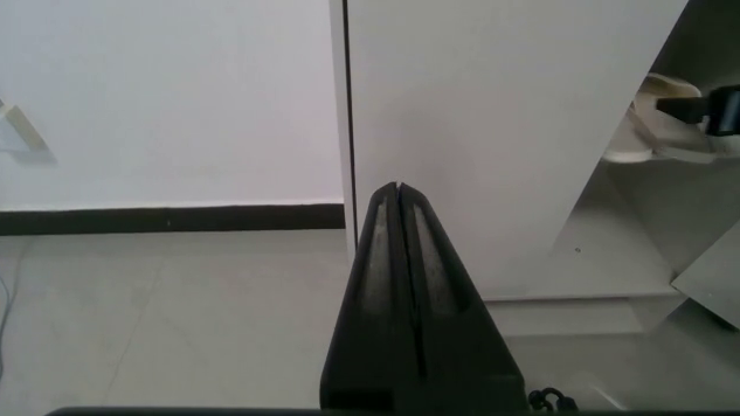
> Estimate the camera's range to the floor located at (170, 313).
Looks like 553 millimeters.
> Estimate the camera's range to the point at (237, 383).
Looks like 494 millimeters.
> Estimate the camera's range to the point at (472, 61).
Looks like 236 millimeters.
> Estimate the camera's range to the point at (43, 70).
Looks like 456 millimeters.
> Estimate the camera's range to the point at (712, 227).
Looks like 414 millimeters.
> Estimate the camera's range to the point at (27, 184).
Looks like 570 millimeters.
